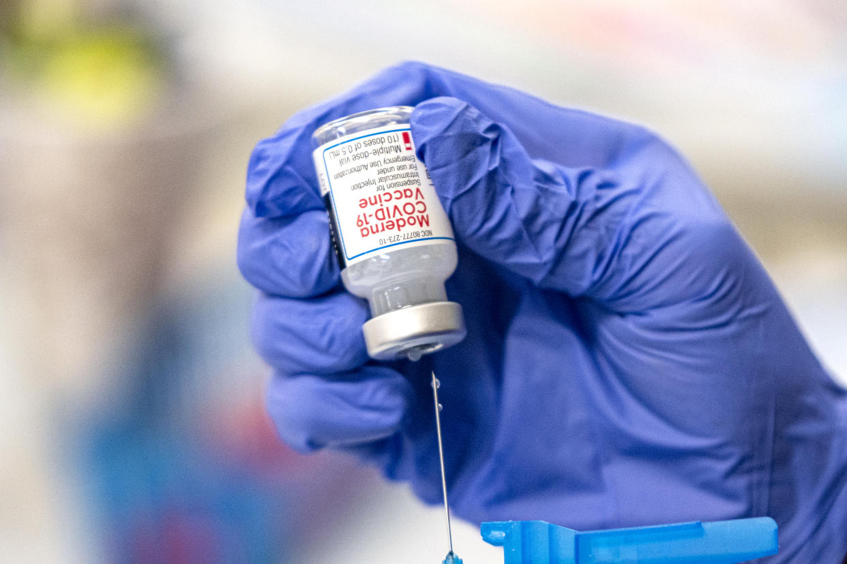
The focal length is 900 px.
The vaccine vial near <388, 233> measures 2.2 cm across.
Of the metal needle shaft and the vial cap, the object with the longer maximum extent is the metal needle shaft.
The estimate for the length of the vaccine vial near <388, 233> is 4.8 cm.
